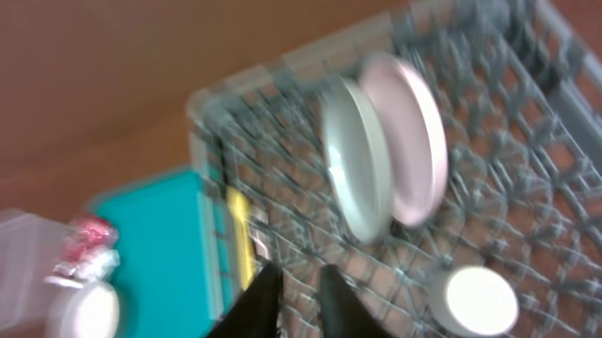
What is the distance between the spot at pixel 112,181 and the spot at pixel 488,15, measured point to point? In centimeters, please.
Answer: 73.8 cm
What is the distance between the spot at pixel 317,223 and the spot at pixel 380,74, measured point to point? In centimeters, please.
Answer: 22.6 cm
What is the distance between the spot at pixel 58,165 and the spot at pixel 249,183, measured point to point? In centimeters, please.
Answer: 52.5 cm
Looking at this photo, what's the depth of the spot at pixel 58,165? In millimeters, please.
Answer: 712 mm
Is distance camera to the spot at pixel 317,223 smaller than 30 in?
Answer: yes
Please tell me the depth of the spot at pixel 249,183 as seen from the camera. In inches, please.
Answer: 20.1 in
